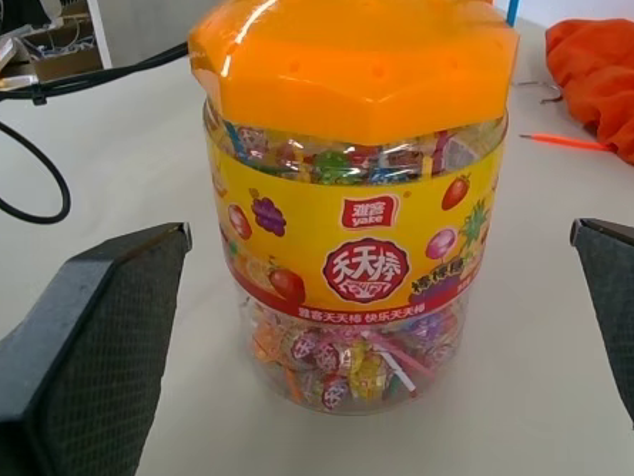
Q1. Identify the one closer to the camera: the spot at (581, 126) or the spot at (203, 70).
A1. The spot at (203, 70).

Q2. In terms of depth, which comes first from the camera: the spot at (299, 161) or the spot at (398, 311)?
A2. The spot at (299, 161) is closer.

Q3. How far off is the spot at (455, 174) from whoever took this picture? A rough figure will do.
A3. I'd estimate 22 cm.

Q4. The spot at (291, 375) is how far from the spot at (299, 161)? A rough figure will do.
A4. That's roughly 14 cm.

Q5. Quick one: depth of the spot at (339, 402)? A rough figure will do.
A5. It's about 30 cm away.

Q6. If I'm looking through this camera, how far away is the spot at (291, 375)? A rough figure will do.
A6. Estimated at 31 cm.

